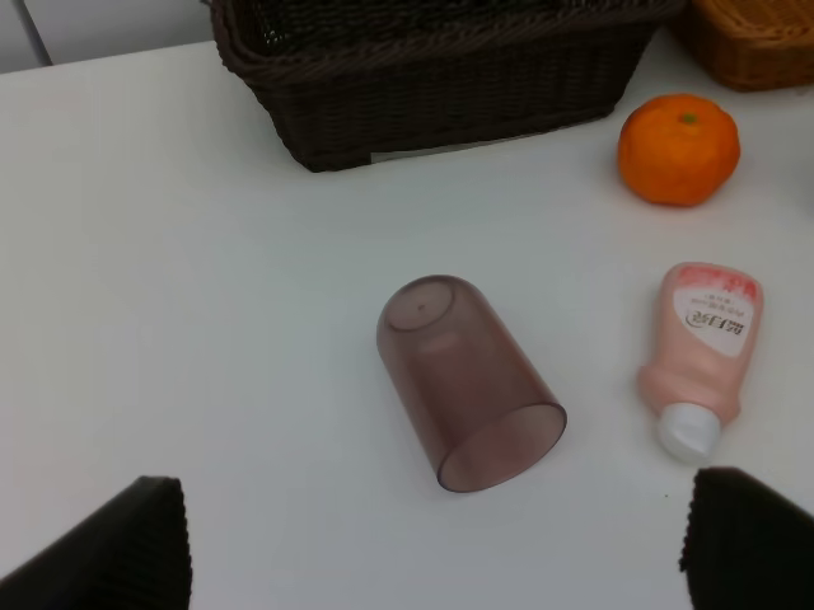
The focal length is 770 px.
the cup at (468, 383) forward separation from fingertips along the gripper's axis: 19.0 centimetres
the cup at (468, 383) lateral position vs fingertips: right: 2.1 centimetres
